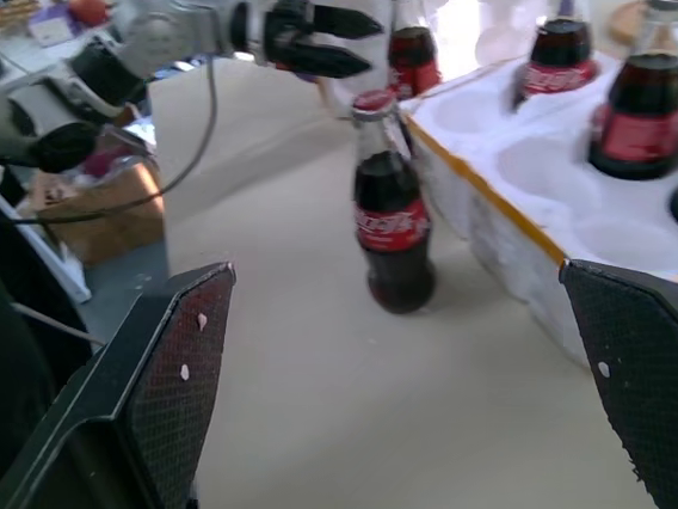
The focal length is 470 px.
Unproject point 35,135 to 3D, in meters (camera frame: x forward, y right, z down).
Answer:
(0.407, -0.272, -0.107)

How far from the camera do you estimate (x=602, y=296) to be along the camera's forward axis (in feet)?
0.288

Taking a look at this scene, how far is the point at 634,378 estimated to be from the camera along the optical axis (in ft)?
0.256

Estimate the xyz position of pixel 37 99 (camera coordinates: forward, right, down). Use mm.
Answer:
(410, -272, -140)

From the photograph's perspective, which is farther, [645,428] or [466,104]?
[466,104]

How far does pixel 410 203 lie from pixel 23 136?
34.6cm

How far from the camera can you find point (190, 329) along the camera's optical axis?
0.076 meters

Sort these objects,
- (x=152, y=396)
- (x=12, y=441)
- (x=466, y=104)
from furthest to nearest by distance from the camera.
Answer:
(x=466, y=104), (x=12, y=441), (x=152, y=396)

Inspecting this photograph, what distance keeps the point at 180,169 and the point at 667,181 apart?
0.501m

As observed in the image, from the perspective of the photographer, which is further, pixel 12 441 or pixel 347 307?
pixel 347 307

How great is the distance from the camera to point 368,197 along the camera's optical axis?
0.305m

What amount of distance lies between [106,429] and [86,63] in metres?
0.463

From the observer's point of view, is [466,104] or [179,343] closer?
[179,343]

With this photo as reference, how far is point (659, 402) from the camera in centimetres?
7.1

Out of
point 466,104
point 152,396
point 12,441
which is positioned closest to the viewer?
point 152,396

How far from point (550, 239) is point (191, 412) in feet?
0.822

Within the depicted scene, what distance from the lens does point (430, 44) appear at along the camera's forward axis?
0.452 metres

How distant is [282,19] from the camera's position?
1.349 feet

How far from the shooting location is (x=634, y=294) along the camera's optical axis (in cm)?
7.8

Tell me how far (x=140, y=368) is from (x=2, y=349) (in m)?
0.307

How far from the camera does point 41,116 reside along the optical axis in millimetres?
409

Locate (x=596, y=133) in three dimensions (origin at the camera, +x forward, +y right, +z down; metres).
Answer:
(0.313, 0.172, -0.081)

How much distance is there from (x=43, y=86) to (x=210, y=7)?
169mm
